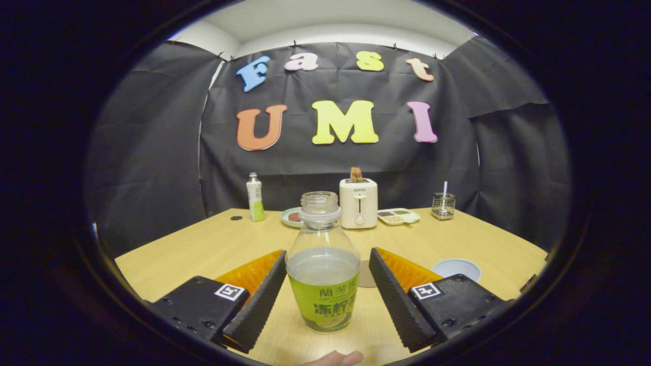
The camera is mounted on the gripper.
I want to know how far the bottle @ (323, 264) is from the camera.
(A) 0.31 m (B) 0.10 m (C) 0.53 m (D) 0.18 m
(B) 0.10 m

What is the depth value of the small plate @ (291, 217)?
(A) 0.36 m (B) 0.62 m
(B) 0.62 m

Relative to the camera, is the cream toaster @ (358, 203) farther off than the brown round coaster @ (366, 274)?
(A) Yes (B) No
(A) Yes

